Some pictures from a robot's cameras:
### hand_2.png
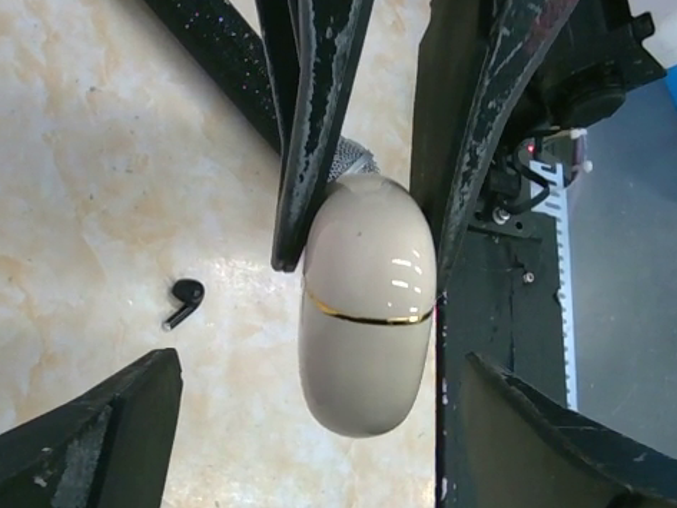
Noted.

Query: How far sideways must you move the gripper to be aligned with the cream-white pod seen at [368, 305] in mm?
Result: Right: 8 mm
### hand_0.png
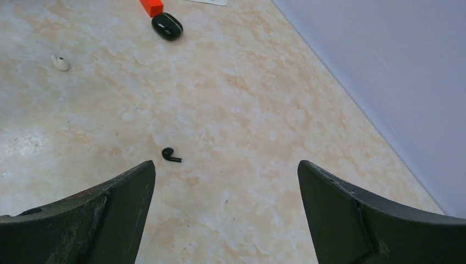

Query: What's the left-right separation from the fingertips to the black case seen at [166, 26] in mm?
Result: Left: 114 mm
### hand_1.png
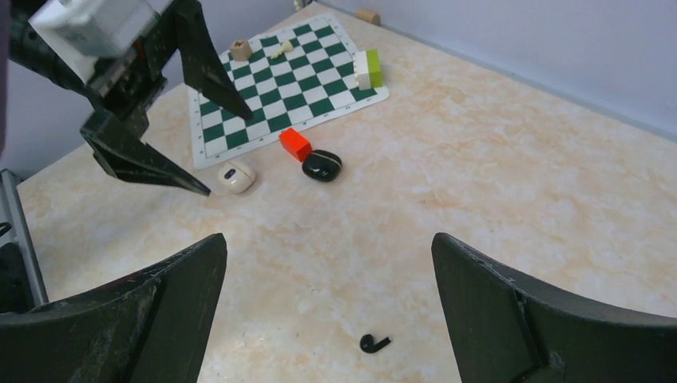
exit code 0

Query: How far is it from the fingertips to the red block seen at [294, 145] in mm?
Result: Approx. 370 mm
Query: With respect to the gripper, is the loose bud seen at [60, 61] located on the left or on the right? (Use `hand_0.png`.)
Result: Left
